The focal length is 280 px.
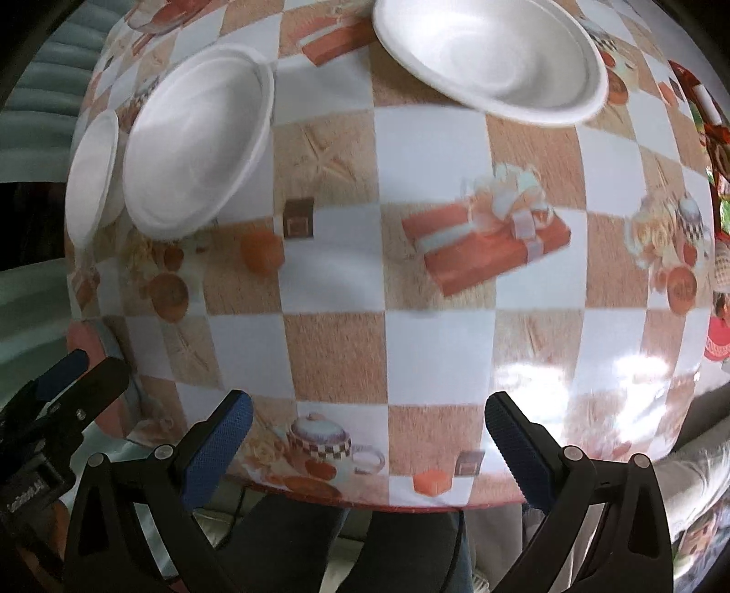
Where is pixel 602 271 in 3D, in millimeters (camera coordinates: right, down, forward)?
(170, -27, 145)

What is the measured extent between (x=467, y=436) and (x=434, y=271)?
12.9 centimetres

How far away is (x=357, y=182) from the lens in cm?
16.6

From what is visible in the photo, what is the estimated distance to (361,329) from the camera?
18.9 centimetres

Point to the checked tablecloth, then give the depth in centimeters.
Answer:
[411, 356], 18.6 centimeters

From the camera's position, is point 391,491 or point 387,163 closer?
point 387,163

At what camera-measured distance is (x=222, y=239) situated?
0.19 m

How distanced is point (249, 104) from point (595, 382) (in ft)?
1.11

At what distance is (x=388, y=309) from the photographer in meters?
0.18

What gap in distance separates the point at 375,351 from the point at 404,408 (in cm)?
4.9

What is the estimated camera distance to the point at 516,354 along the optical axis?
17.0cm

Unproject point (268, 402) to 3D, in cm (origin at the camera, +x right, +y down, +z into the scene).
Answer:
(-8.0, 7.9, 22.0)

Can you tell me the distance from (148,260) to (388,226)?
230 mm

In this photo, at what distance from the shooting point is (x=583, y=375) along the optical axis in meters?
0.16

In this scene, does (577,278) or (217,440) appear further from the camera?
(577,278)

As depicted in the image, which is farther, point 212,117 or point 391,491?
point 391,491

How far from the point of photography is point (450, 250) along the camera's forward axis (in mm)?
166

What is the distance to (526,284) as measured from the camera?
15.9cm
